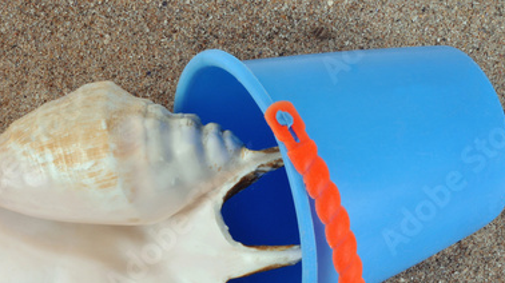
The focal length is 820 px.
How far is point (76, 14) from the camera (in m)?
0.484
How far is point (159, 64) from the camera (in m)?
0.490
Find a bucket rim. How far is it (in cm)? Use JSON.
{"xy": [294, 186], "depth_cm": 36.7}
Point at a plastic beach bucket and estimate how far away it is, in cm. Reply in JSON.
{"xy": [373, 156], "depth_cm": 38.9}
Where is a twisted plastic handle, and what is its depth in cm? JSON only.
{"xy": [334, 235], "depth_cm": 36.0}
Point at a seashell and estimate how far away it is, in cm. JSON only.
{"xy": [96, 222], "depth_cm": 42.9}
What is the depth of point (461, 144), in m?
0.412
